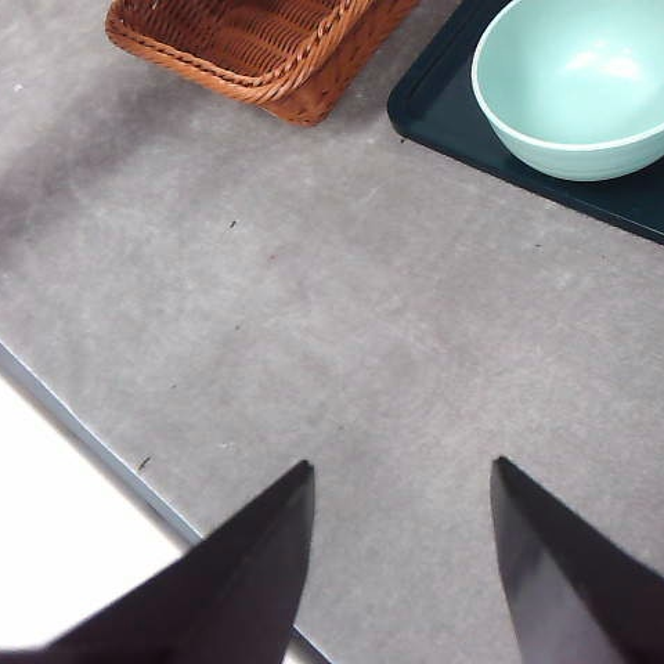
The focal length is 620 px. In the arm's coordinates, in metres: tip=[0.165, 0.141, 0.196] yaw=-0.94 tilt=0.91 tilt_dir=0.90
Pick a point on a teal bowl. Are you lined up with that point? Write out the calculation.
Teal bowl: at (589, 86)
Spot straight below the gripper: (533, 584)
Error right in the picture ≈ 0.061 m
Error up in the picture ≈ 0.266 m
Picture right, in the arm's axes = (cos(yaw), sin(yaw)) = (cos(-0.94), sin(-0.94)) = (0.590, -0.808)
Picture up, in the arm's axes = (-sin(yaw), cos(yaw)) = (0.808, 0.590)
Move = error right × picture right + error up × picture up = 0.061 × (0.590, -0.808) + 0.266 × (0.808, 0.590) = (0.251, 0.108) m
New position = tip + move = (0.165, 0.141) + (0.251, 0.108) = (0.416, 0.249) m
Length of the move = √(0.251² + 0.108²) = 0.273 m
Lined up (within 0.02 m)? 0.273 ≥ 0.02, so no
